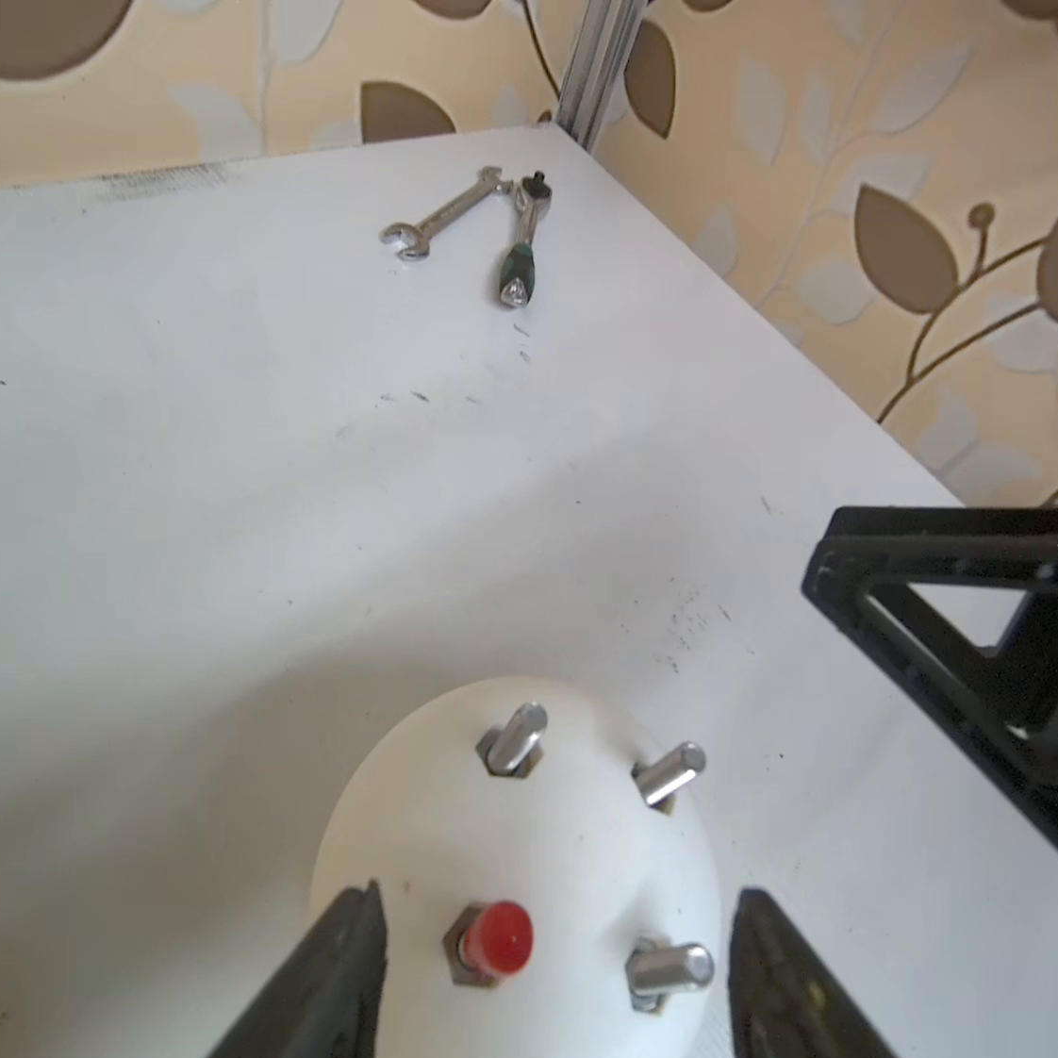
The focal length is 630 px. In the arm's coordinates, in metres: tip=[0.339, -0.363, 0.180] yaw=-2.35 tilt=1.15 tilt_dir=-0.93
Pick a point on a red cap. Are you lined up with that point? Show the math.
Red cap: pixel (499, 936)
Where the gripper would land if lowered vertically: (499, 954)
Error right in the image ≈ -0.001 m
Error up in the image ≈ 0.003 m
Image right, in the arm's axes = (cos(yaw), sin(yaw)) = (cos(-2.35), sin(-2.35)) = (-0.703, -0.711)
Image up, in the arm's axes = (-sin(yaw), cos(yaw)) = (0.711, -0.703)
Move = error right × image right + error up × image up = -0.001 × (-0.703, -0.711) + 0.003 × (0.711, -0.703) = (0.003, -0.001) m
Target = tip + move = (0.339, -0.363) + (0.003, -0.001) = (0.342, -0.364) m
Length of the move = √(0.003² + (-0.001)²) = 0.003 m
Lined up (within 0.02 m)? 0.003 < 0.02, so yes
